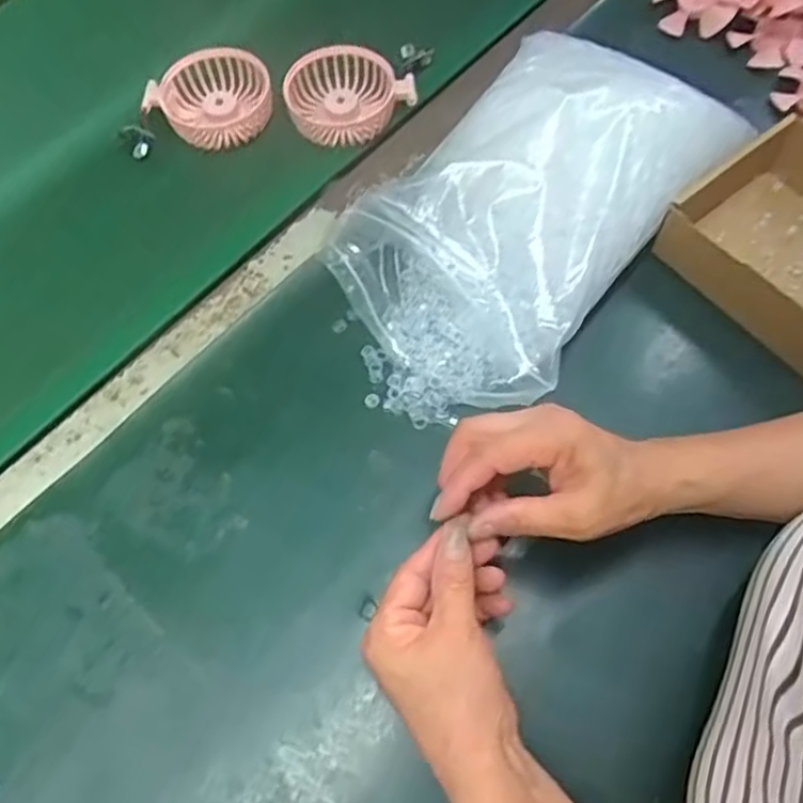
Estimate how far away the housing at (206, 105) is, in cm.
57.6
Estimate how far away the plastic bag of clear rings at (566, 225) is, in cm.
47.2
